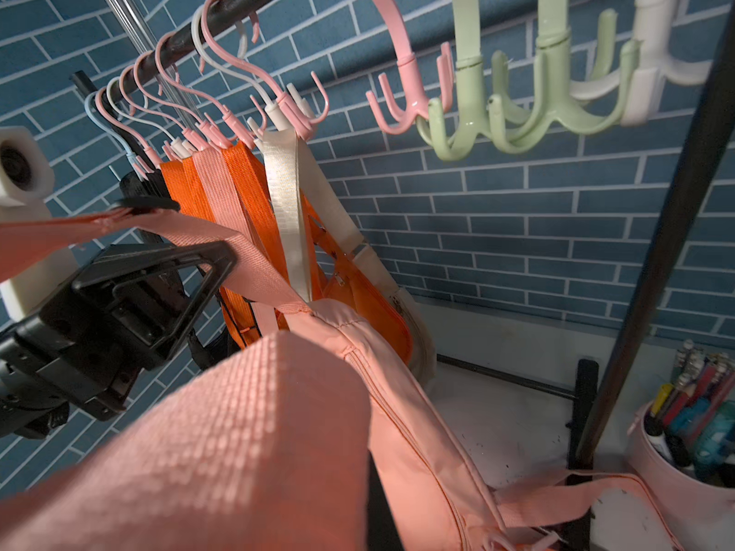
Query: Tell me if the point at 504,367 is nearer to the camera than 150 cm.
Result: yes
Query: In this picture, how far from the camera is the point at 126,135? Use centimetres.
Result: ~42.3 cm
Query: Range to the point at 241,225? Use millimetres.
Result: ~377 mm
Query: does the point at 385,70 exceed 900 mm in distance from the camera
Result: no
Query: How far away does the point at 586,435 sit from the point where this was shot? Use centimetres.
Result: ~37.7 cm
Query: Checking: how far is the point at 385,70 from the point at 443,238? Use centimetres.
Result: ~29.8 cm
